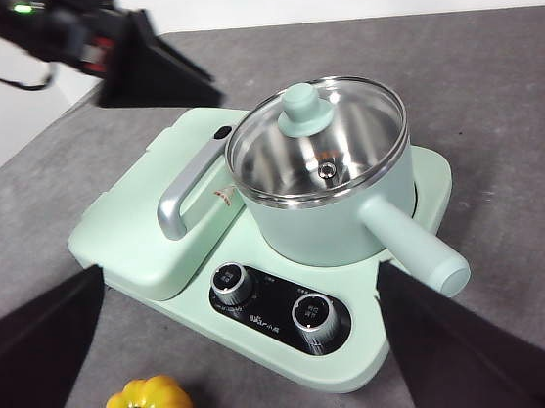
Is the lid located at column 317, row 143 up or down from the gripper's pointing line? down
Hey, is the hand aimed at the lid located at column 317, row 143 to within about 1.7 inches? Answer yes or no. no
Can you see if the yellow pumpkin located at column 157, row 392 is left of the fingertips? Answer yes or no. yes
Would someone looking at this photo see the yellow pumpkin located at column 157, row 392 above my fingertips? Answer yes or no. no
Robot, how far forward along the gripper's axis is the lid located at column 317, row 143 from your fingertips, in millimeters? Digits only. 253
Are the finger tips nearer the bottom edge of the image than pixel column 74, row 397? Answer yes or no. no
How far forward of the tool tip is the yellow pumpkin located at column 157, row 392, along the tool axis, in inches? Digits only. 6.6
